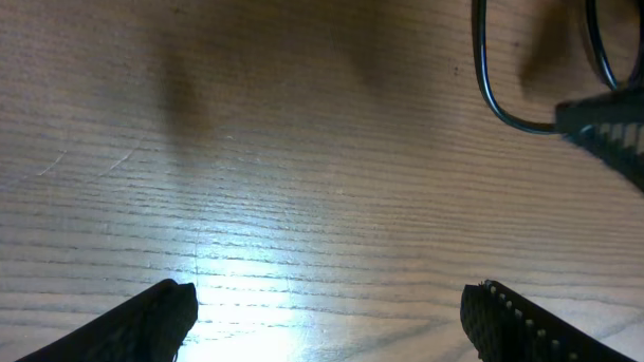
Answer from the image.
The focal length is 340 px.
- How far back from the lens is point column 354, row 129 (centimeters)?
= 16.9
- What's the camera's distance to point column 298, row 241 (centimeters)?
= 17.5
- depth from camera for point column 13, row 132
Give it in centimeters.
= 13.5
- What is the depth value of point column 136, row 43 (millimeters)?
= 138
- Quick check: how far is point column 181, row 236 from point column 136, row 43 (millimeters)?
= 84
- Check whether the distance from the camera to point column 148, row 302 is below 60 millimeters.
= No.
